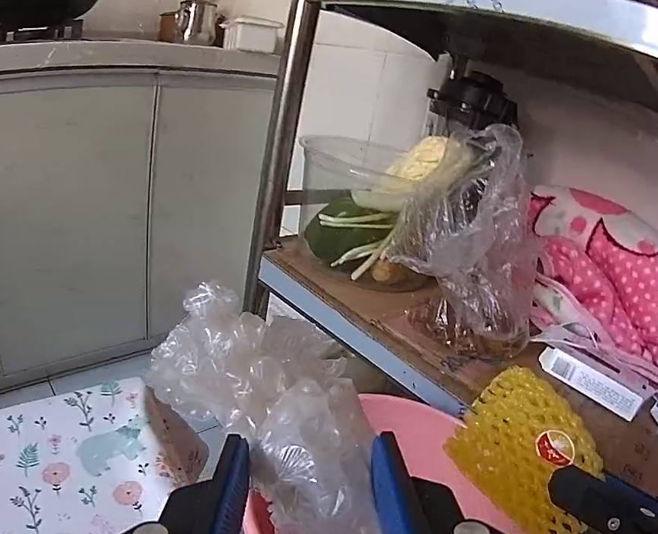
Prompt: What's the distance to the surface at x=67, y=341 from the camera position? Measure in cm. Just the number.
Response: 97.9

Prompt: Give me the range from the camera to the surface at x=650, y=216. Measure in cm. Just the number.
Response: 59.9

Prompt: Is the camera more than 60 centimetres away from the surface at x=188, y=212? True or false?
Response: True.

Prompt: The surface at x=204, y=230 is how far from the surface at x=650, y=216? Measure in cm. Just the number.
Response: 96.0

